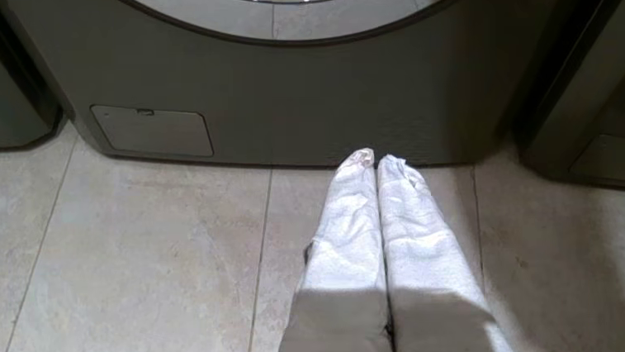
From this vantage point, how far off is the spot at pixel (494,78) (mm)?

692

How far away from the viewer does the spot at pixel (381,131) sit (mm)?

781

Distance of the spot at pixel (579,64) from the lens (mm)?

679

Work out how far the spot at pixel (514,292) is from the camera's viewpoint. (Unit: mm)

776

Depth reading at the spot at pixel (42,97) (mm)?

842

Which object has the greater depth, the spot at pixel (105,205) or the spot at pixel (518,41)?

spot at pixel (105,205)

